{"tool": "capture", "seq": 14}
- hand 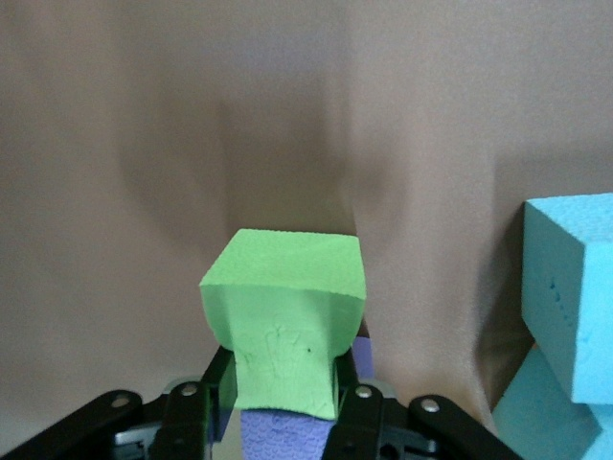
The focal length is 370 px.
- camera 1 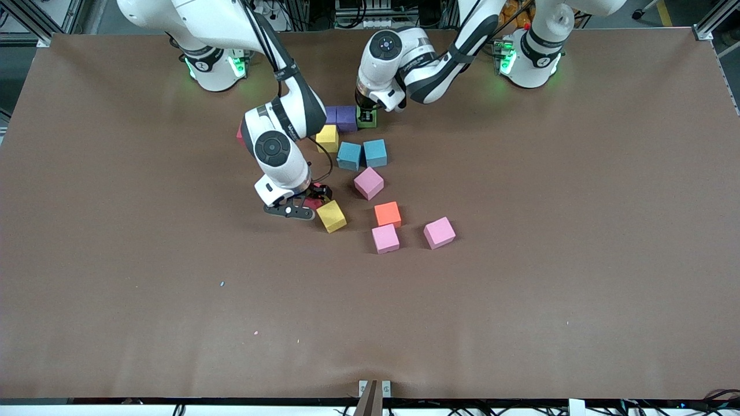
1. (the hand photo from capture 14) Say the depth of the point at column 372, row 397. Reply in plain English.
Approximately 114 mm.
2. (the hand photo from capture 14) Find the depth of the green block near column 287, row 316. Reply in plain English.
It's about 137 mm away.
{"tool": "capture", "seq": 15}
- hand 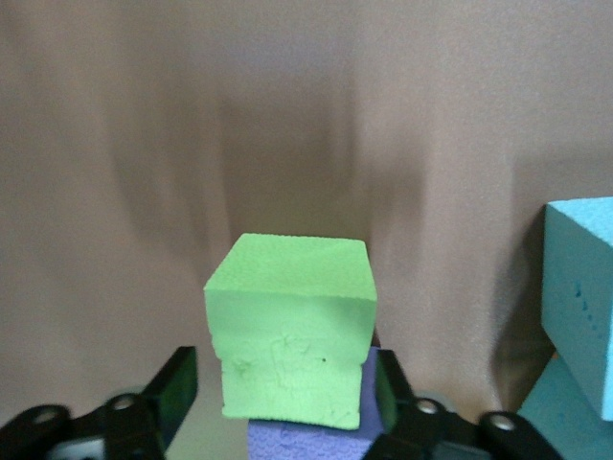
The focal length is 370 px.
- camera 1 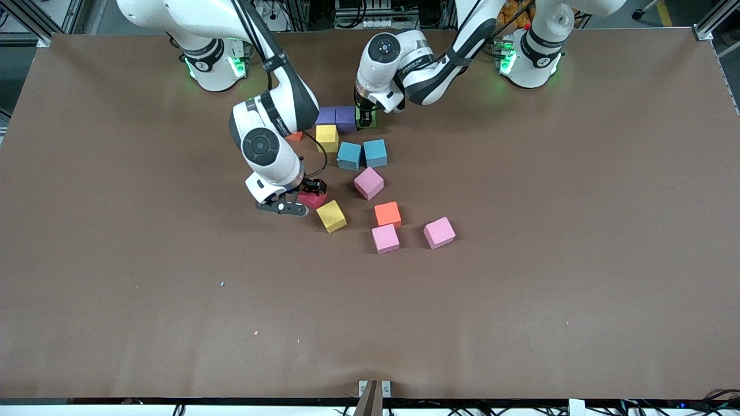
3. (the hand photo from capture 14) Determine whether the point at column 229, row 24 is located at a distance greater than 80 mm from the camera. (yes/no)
yes
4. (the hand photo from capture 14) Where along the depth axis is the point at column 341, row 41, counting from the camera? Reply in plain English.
The depth is 160 mm.
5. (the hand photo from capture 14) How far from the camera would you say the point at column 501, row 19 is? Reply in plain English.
The depth is 147 mm.
